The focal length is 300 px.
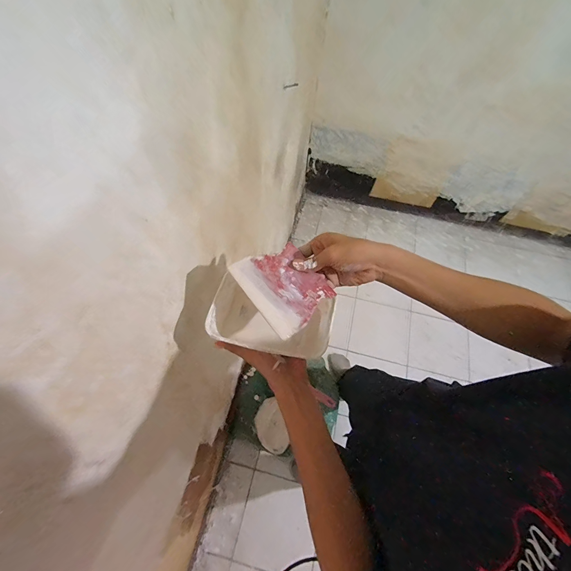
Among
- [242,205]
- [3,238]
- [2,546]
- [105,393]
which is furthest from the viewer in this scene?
[242,205]

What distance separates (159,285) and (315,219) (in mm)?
1586

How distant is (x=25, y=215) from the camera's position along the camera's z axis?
0.196m

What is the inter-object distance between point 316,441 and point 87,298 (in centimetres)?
32.2

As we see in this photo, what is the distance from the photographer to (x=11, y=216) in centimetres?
18.7

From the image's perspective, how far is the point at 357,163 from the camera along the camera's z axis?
1711 mm

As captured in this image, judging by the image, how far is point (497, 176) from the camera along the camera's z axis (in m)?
1.590

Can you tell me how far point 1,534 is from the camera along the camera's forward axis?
227mm

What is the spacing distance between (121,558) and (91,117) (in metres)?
0.664

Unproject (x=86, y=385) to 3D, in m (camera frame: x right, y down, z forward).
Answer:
(-0.192, 0.096, 0.292)

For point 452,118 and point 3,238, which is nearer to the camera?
point 3,238

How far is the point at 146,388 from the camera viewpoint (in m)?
0.416

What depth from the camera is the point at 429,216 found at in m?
1.882

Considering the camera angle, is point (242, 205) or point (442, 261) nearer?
point (242, 205)

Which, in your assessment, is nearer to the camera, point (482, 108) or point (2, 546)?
point (2, 546)

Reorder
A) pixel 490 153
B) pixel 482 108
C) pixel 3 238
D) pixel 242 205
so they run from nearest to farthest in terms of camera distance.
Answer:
pixel 3 238 < pixel 242 205 < pixel 482 108 < pixel 490 153

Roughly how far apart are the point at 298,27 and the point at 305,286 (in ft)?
4.414

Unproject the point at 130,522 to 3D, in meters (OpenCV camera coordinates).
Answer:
(-0.269, 0.411, 0.525)

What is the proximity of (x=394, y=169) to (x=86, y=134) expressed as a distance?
1.713 meters

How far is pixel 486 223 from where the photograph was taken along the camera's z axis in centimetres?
184.7

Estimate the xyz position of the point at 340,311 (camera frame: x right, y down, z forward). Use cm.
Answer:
(29.2, 13.7, 159.5)

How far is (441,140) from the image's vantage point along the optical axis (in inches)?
58.32

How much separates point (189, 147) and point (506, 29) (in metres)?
1.267
